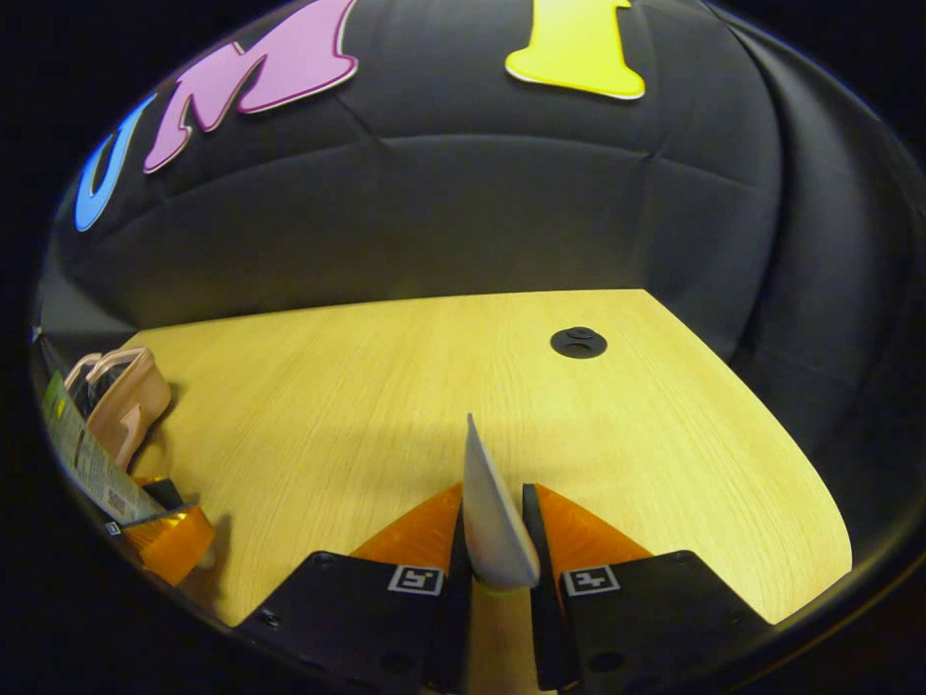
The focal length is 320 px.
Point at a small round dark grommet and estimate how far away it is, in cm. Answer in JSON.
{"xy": [578, 343], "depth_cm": 29.7}
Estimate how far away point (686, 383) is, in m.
0.23
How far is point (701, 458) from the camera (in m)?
0.16
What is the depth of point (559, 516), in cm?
10.6
